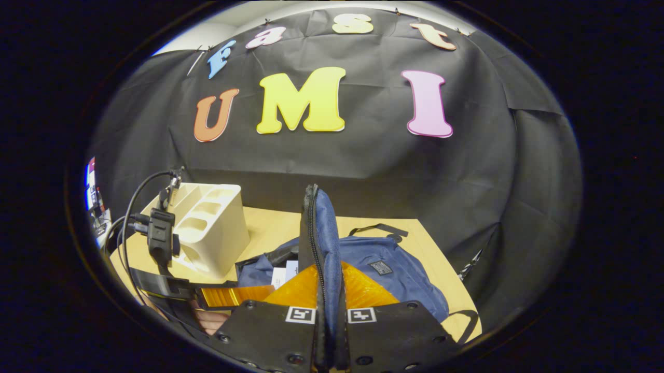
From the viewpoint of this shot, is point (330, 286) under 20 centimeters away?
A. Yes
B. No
A.
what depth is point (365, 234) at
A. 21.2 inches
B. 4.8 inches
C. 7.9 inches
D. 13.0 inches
A.
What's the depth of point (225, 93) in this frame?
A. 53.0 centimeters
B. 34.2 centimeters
A.
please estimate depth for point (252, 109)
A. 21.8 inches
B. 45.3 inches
A.
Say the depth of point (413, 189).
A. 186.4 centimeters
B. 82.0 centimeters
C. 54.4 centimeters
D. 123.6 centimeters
C.
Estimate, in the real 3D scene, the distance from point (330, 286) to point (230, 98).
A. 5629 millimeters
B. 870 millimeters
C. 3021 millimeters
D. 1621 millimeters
B.
